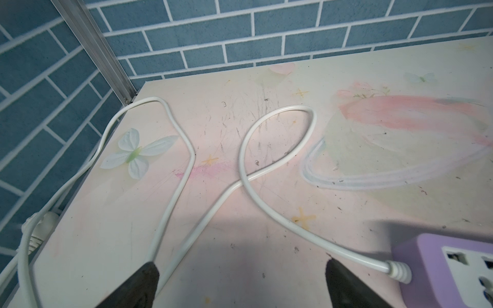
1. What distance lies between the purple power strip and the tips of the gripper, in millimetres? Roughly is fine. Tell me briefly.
127 millimeters in a straight line.
